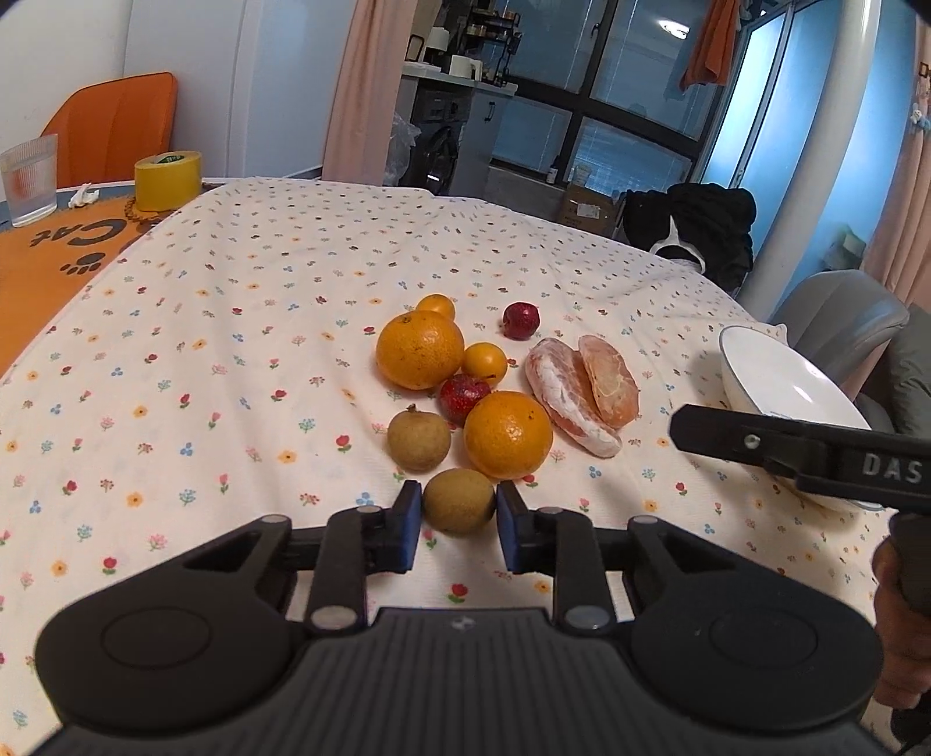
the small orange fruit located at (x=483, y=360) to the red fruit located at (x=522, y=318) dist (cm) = 6.6
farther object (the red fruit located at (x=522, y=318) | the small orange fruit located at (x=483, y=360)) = red fruit
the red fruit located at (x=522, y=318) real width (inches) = 1.0
